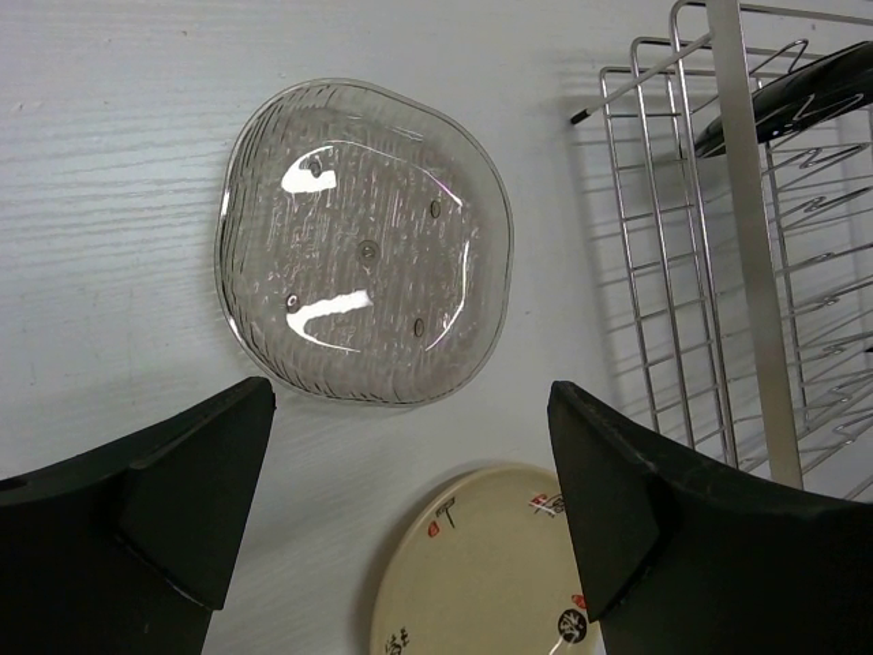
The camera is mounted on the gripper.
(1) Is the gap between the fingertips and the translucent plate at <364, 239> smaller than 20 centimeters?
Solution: yes
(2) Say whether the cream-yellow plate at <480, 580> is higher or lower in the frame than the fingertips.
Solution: lower
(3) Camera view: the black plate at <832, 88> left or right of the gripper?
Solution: right
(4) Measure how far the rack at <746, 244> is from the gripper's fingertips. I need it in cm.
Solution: about 18.7 centimeters
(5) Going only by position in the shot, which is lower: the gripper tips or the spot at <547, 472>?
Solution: the spot at <547, 472>
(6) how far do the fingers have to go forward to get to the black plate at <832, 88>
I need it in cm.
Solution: about 21.5 centimeters
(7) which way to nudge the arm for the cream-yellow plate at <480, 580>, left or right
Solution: right
